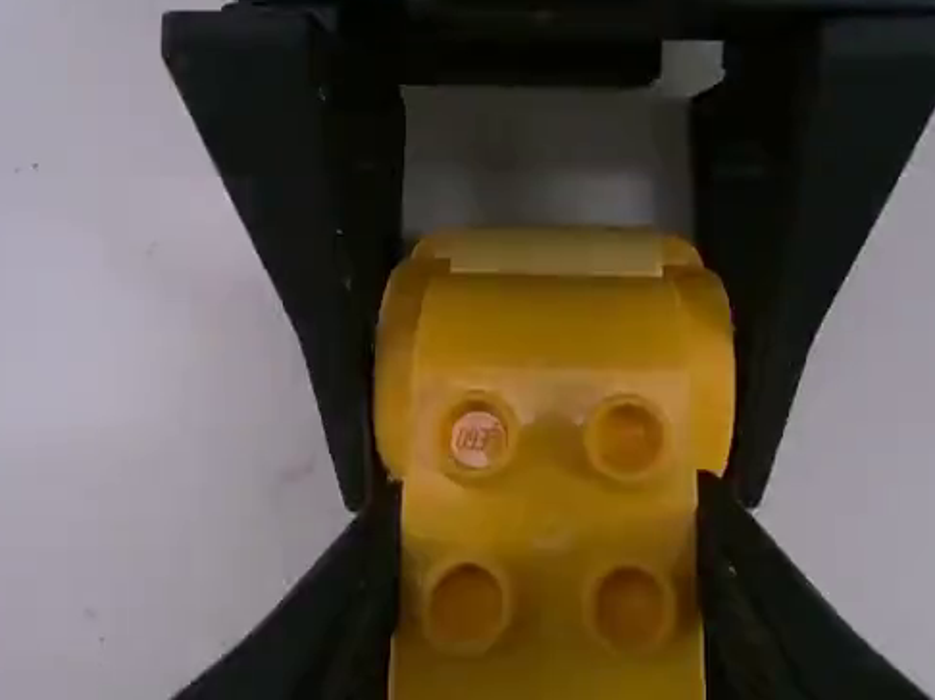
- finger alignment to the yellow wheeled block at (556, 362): Right 0 cm; up 2 cm.
